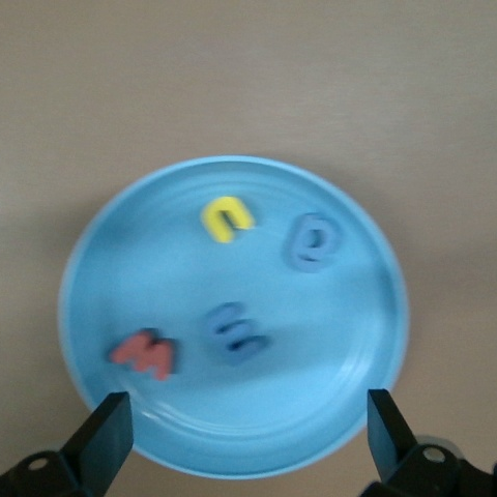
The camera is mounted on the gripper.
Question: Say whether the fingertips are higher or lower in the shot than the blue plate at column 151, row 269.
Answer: Lower.

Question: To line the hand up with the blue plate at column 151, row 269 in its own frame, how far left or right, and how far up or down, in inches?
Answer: left: 2.5 and up: 1.5

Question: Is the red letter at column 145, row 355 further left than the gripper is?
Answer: Yes.

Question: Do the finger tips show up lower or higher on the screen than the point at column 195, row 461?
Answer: Higher.

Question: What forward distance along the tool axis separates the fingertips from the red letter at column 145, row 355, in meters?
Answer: 0.083

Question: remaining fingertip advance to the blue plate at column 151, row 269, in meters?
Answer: 0.084

